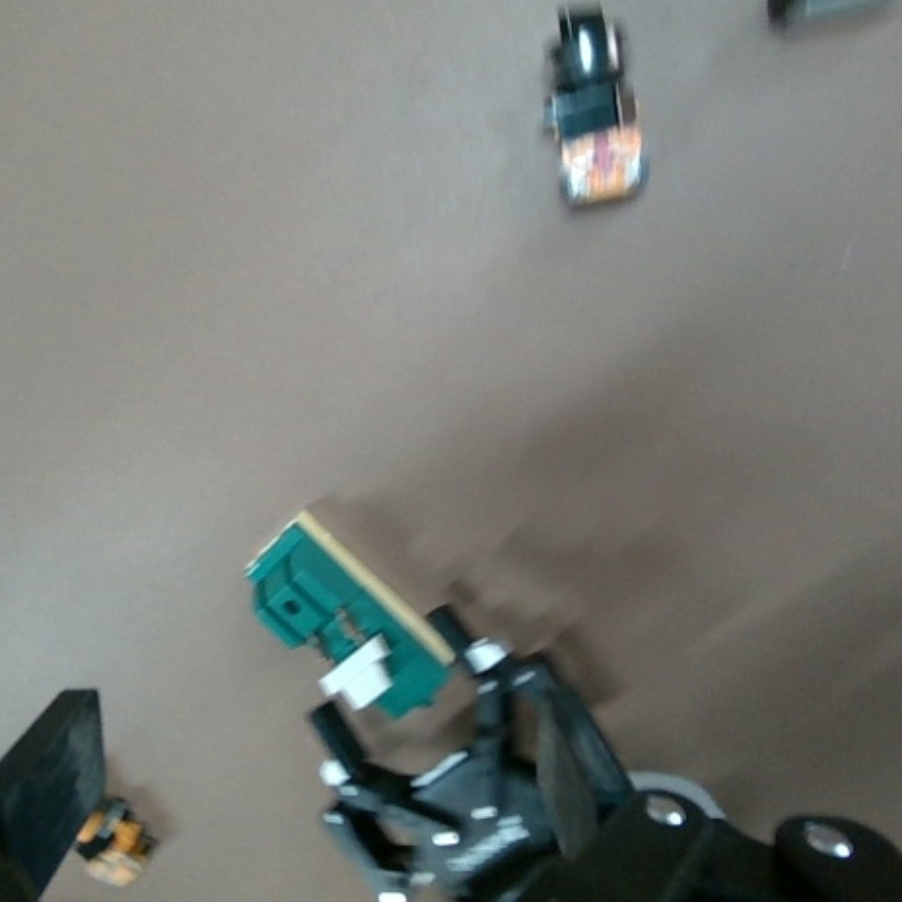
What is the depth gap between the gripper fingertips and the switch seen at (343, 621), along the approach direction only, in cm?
22.1 centimeters
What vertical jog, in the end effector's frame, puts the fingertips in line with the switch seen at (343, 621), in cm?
down: 6.1 centimeters
